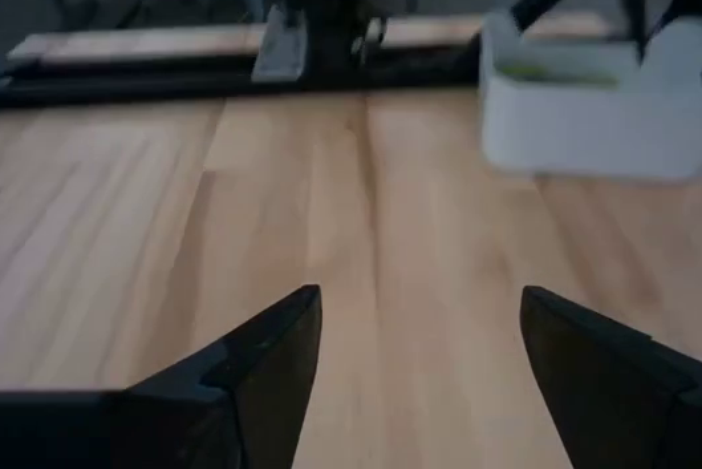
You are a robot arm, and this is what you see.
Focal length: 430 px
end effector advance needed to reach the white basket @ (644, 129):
225 mm
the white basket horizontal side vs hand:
right
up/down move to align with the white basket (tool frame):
up by 20 mm
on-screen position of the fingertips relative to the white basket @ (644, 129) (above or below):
below
